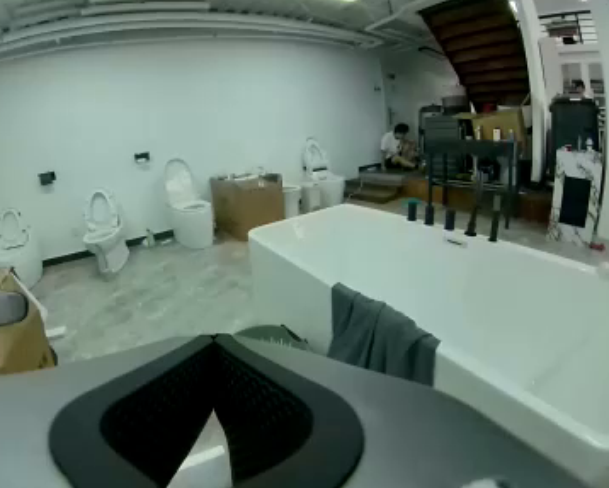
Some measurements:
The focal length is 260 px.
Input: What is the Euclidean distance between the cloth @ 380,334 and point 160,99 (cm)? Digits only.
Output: 300
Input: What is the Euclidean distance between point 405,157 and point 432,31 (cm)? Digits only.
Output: 198
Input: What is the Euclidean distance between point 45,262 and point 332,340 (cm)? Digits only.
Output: 310
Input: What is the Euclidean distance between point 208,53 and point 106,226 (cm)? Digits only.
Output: 238
